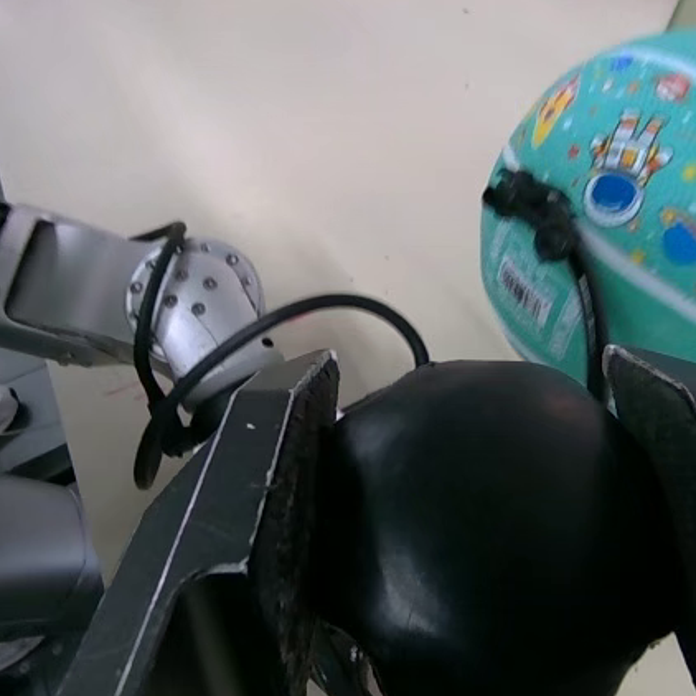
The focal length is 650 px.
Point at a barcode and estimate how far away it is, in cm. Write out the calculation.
Position in the image: (513, 281)
Endpoints: (500, 269), (547, 316)
Size in pixels = √((547 - 500)² + (316 - 269)²) = 66 px
Real size ≈ 2.9 cm
Depth = focal length · real size / size in pixels = 650 · 2.9 / 66 = 28.6 cm
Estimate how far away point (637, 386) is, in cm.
8.6
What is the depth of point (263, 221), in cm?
41.7
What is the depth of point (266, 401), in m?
0.075
